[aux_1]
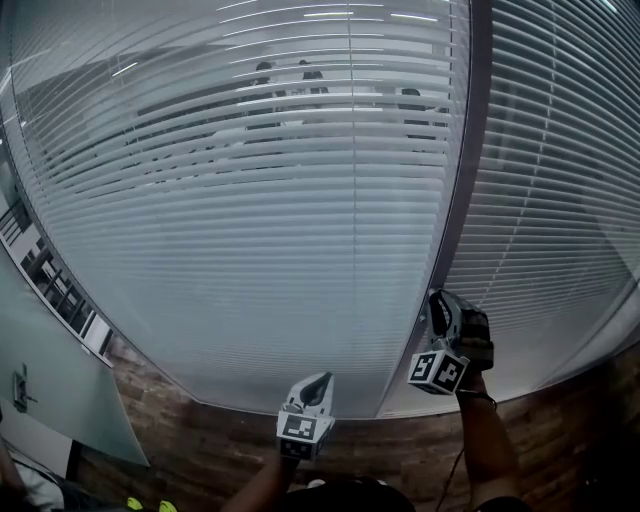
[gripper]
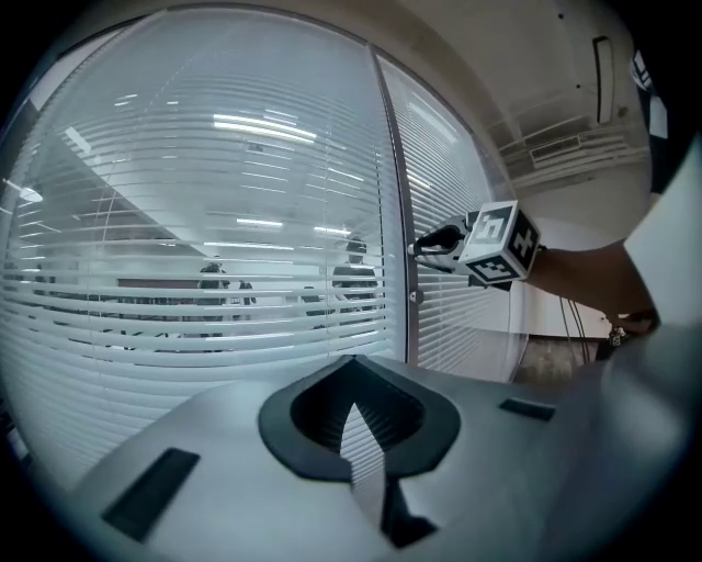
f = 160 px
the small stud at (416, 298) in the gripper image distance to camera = 32 cm
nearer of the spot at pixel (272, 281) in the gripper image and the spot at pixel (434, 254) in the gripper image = The spot at pixel (272, 281) in the gripper image
